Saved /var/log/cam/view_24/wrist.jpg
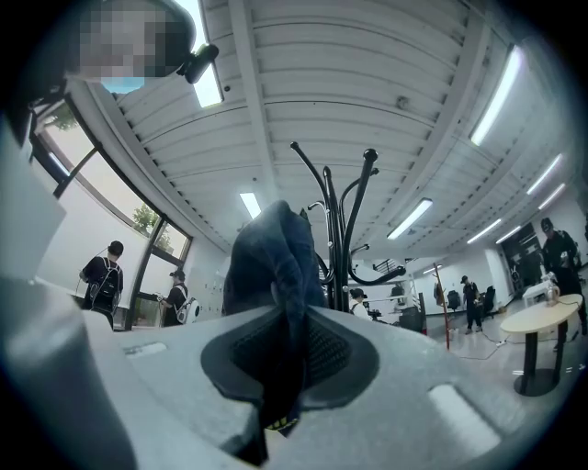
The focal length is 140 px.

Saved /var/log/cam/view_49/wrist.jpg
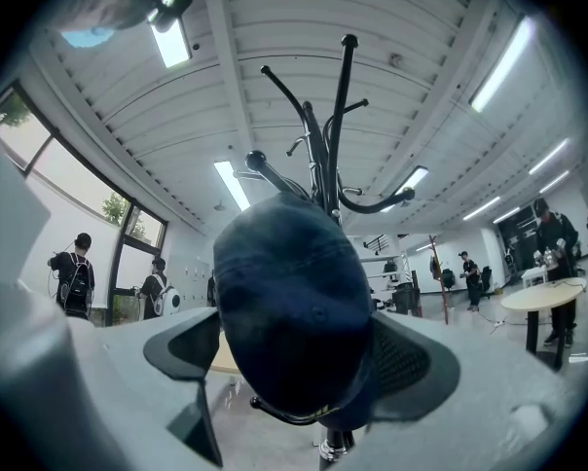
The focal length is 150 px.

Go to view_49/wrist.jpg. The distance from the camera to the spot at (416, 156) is 1.59 m.
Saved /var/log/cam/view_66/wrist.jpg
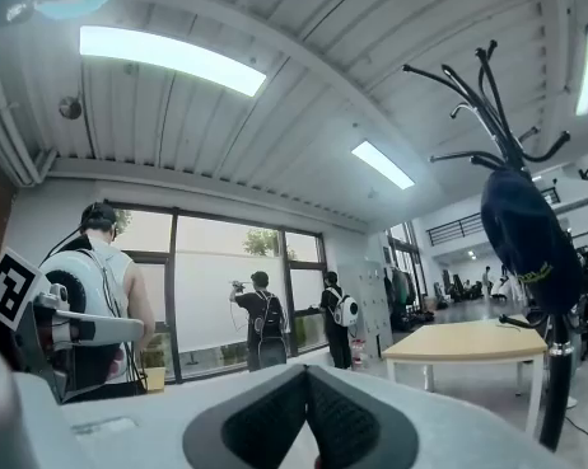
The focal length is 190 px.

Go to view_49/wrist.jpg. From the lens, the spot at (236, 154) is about 1.68 m away.
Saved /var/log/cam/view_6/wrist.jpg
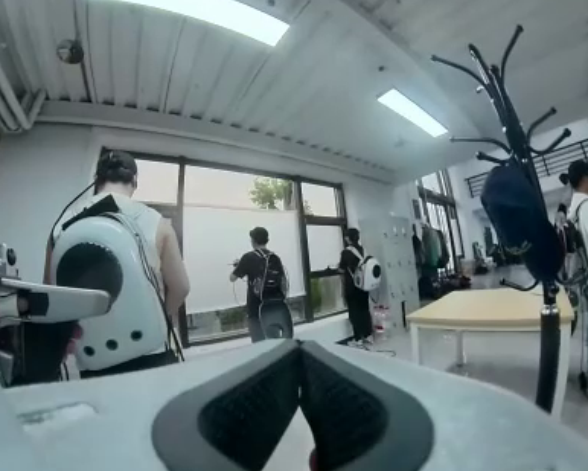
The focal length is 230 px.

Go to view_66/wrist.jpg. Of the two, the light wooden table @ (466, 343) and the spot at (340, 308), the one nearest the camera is the light wooden table @ (466, 343).
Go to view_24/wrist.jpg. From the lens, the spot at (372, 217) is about 2.42 m away.
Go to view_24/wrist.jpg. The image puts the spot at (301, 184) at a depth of 1.87 m.
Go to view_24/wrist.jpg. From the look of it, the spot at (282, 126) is 1.18 m from the camera.
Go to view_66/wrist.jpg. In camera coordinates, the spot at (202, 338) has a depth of 2.04 m.
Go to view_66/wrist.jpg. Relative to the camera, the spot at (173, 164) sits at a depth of 2.06 m.
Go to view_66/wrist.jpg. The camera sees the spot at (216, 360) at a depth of 2.04 m.
